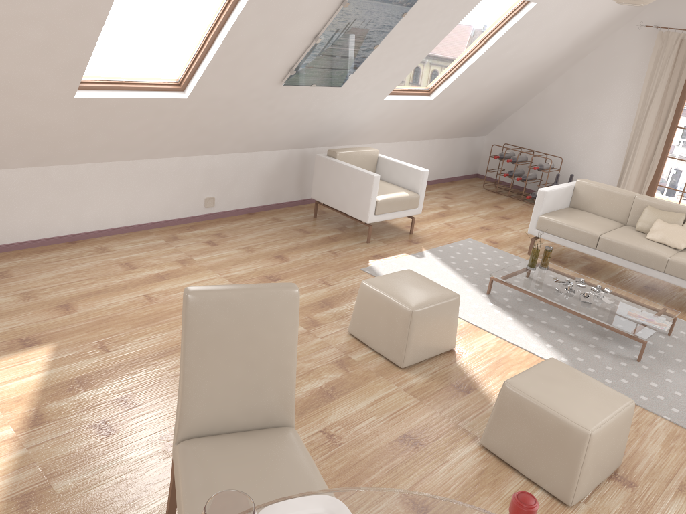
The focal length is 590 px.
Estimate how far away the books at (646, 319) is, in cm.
409.3
